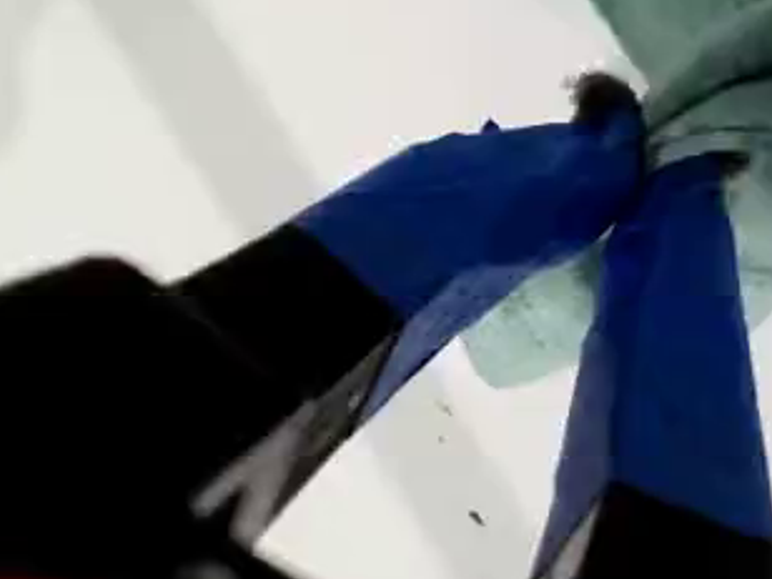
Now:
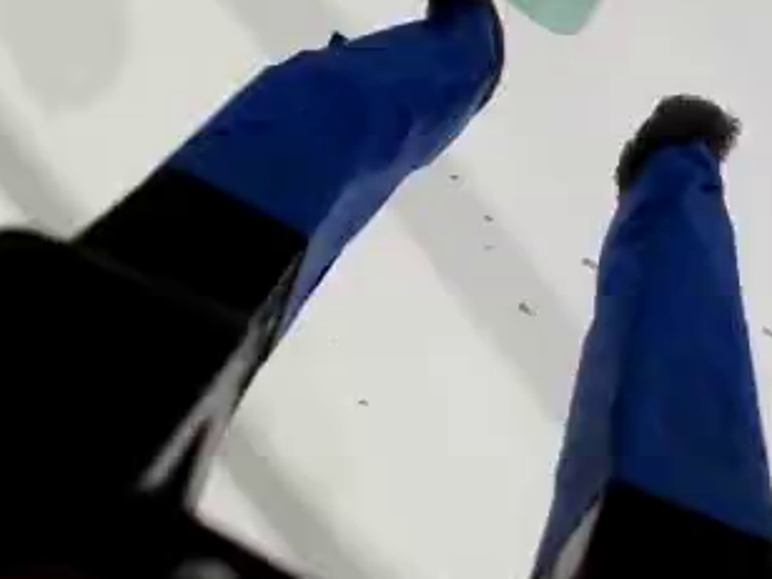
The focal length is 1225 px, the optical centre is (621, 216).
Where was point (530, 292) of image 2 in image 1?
[484, 501]
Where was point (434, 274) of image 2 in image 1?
[364, 461]
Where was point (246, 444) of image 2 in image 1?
hidden
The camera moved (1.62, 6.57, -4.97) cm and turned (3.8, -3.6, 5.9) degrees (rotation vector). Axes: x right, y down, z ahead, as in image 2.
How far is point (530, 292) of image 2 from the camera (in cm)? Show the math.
In image 1: (484, 501)
Lens distortion: small
Without the rotation = (484, 501) rotated by (-3.8, 3.6, -5.9) degrees = (594, 595)
Disparity in y = 595 − 292 = 303 px
Pixels from centre = 595 − 216 = 379 px
Depth = (focal length × move down − pixels from centre × move ahead) / disparity = (1225 × 6.57 − 379 × (-4.97)) / 303 = (8048.25 − (-1883.63)) / 303 = 9931.88 / 303 = 32.8 cm
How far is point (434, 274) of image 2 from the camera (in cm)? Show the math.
In image 1: (364, 461)
Lens distortion: small
Without the rotation = (364, 461) rotated by (-3.8, 3.6, -5.9) degrees = (471, 565)
Disparity in y = 565 − 274 = 291 px
Pixels from centre = 565 − 216 = 349 px
Depth = (focal length × move down − pixels from centre × move ahead) / disparity = (1225 × 6.57 − 349 × (-4.97)) / 291 = (8048.25 − (-1734.53)) / 291 = 9782.78 / 291 = 33.6 cm
